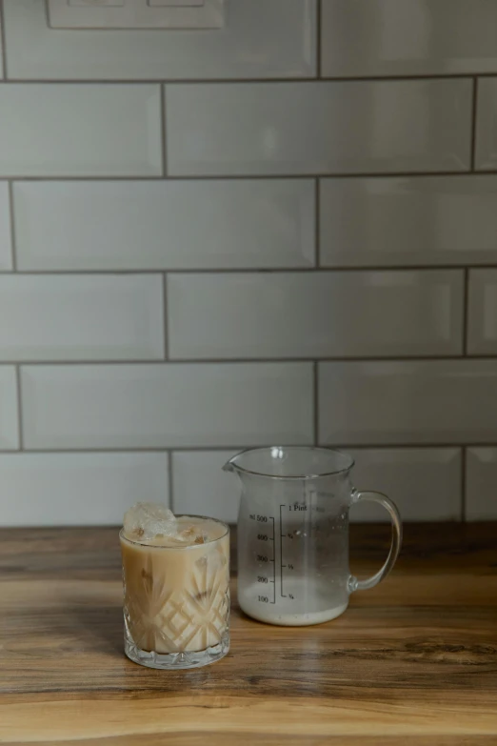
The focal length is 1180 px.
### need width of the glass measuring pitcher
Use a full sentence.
The glass measuring pitcher measures 13.8 cm across.

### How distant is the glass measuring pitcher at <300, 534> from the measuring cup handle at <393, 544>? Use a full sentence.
A string stretched from the measuring cup handle at <393, 544> to the glass measuring pitcher at <300, 534> would measure 7.7 cm.

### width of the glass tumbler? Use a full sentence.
In reality, the glass tumbler is 7.7 cm wide.

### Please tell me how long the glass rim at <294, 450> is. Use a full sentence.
Measured end to end, the glass rim at <294, 450> is approximately 10.3 cm.

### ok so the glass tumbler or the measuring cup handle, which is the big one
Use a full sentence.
Taking the glass tumbler and the measuring cup handle at their real sizes, the bigger is the glass tumbler.

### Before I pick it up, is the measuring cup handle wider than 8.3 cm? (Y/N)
N.

